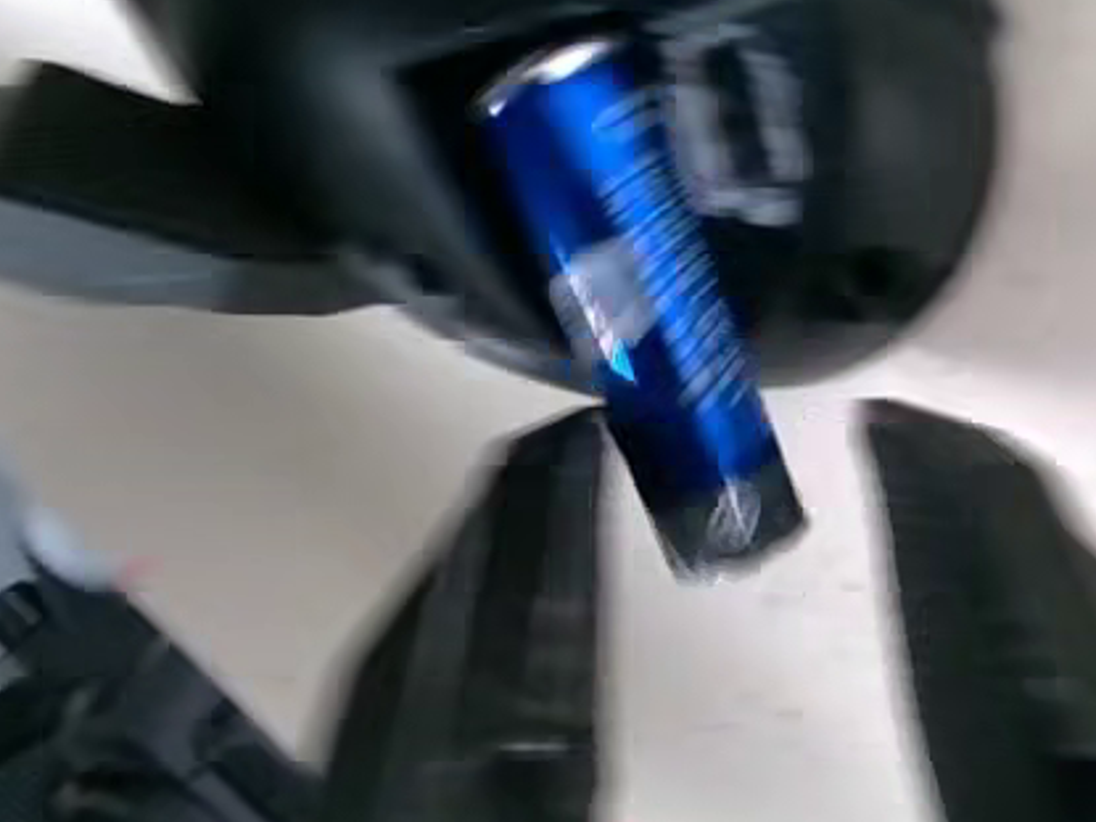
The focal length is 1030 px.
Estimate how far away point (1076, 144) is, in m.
0.09
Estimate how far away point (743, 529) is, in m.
0.09
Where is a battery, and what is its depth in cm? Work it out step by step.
Position in the image: (571, 117)
Opposite edges: (547, 48), (753, 561)
Span in the image = sqrt((753 - 547)^2 + (561 - 48)^2) = 553 px
True span ≈ 4.6 cm
Depth = focal length * true span / span in the image = 1030 * 4.6 / 553 = 8.6 cm
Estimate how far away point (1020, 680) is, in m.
0.06
